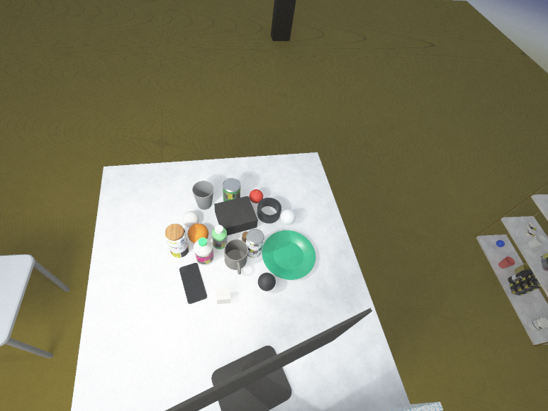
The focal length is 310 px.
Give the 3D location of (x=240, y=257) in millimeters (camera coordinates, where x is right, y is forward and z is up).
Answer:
(-131, 1226, -205)

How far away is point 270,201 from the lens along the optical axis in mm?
1353

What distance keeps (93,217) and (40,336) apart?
32.05 inches

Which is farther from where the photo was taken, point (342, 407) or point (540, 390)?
point (540, 390)

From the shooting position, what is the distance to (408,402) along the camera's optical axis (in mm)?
1015

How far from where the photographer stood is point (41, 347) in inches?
69.09

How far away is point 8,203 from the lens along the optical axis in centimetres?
223.0

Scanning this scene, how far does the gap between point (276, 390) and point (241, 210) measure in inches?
25.58

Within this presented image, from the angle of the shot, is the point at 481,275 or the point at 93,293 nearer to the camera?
the point at 93,293

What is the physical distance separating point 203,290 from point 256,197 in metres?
0.44

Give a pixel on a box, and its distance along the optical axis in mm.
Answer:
[236, 215], 1264 mm

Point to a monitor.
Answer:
[261,389]

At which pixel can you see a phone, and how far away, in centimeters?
[193,283], 114.3 centimeters

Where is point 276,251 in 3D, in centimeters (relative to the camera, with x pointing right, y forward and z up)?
(1.1, 126.0, -18.5)

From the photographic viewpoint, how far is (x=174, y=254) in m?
1.17

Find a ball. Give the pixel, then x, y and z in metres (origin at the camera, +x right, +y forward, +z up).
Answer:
(190, 218), at (-0.330, 1.230, -0.052)

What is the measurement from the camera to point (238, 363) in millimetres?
1010

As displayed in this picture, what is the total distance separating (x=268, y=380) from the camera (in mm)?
993

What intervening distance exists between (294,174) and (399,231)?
1381 millimetres

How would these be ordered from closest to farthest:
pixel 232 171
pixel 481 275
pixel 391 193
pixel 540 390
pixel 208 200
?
pixel 208 200 → pixel 232 171 → pixel 540 390 → pixel 481 275 → pixel 391 193

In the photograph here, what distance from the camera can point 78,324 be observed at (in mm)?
1843
